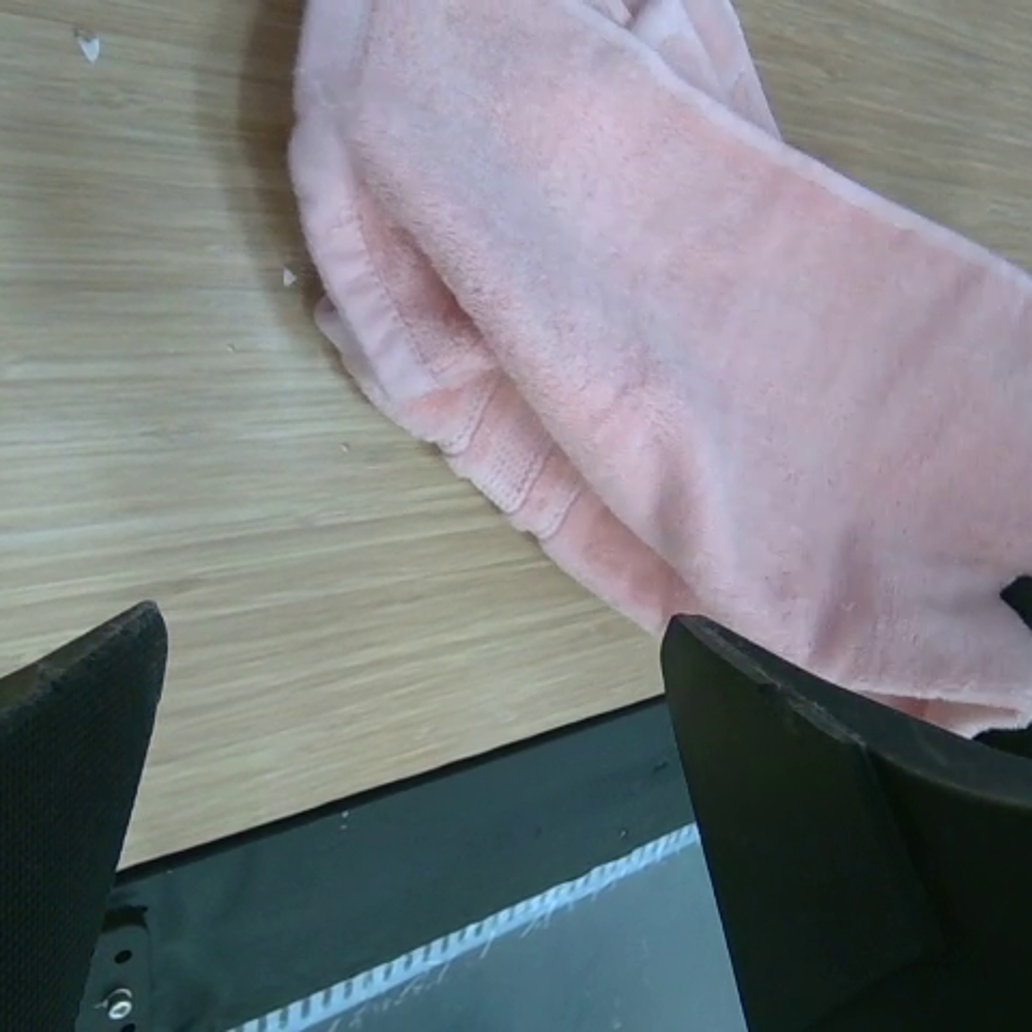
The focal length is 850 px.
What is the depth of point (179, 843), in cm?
31.6
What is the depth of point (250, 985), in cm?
36.3
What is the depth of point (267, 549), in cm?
28.6
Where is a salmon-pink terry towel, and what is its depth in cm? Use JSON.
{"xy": [770, 407], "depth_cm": 32.3}
